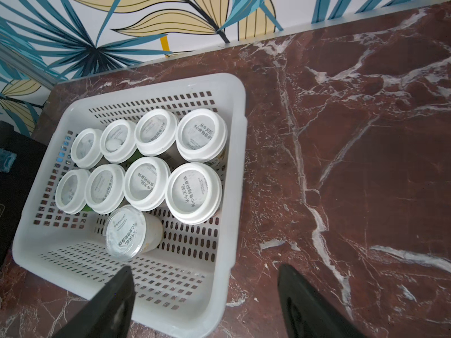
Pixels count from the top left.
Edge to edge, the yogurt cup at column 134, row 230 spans 8 centimetres.
